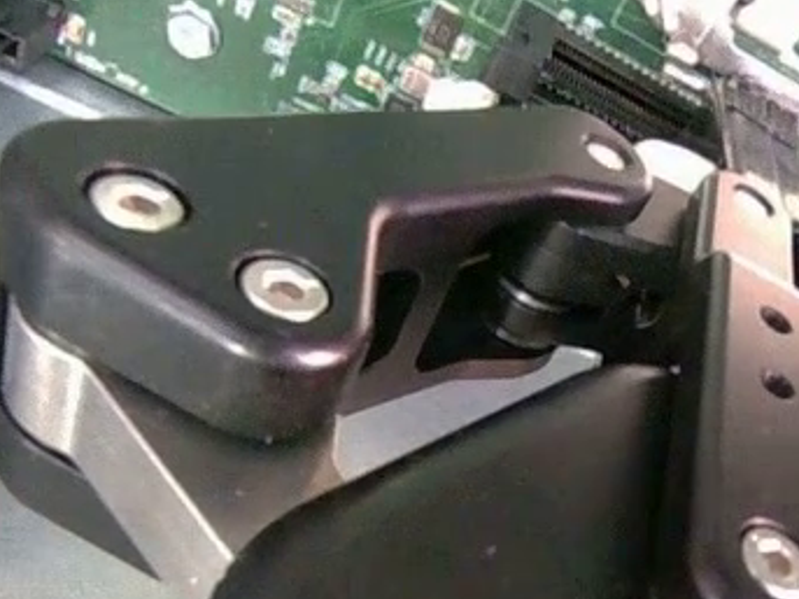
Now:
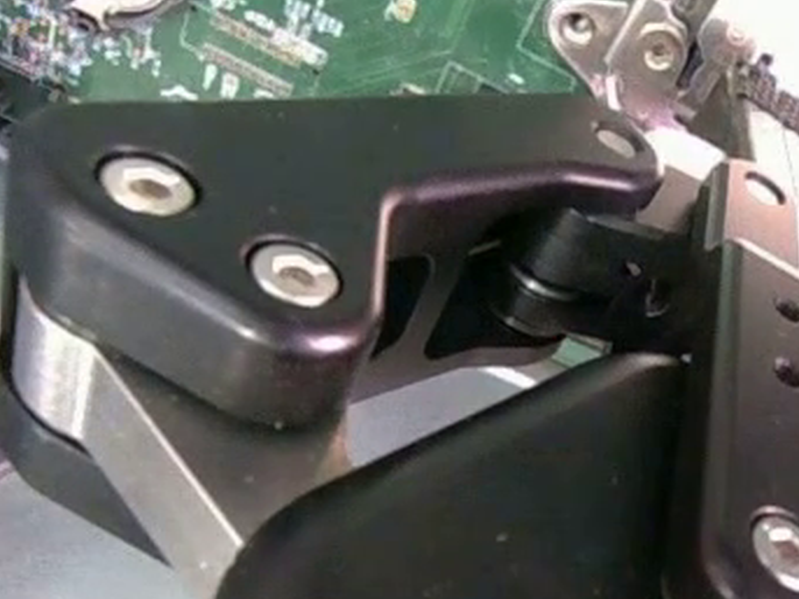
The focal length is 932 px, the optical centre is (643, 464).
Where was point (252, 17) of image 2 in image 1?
out of view
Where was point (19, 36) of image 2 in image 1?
out of view
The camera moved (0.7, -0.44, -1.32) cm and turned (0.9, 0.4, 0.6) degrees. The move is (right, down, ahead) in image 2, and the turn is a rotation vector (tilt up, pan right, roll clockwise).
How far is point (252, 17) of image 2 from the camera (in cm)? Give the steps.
Same point in image 1: out of view, so can't triangulate
Estimated depth ≈ 14.6 cm
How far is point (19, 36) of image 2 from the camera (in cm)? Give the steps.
Same point in image 1: out of view, so can't triangulate
Estimated depth ≈ 14.8 cm
